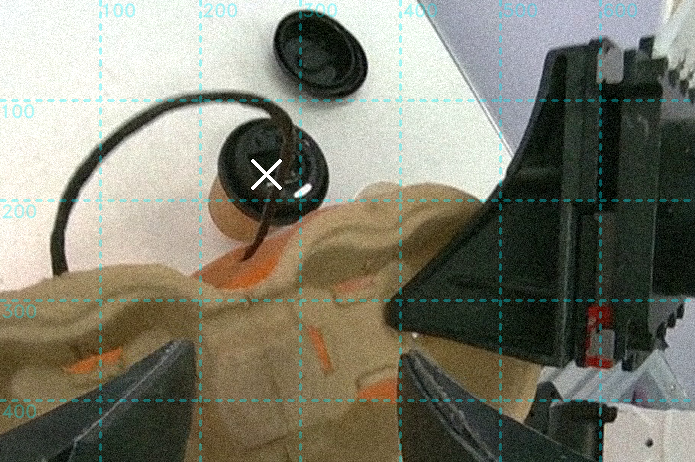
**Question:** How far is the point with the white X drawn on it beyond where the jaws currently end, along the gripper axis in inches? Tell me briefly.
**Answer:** About 10.5 in along the axis.

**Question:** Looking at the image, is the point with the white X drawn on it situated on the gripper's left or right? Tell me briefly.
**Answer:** I'd say left.

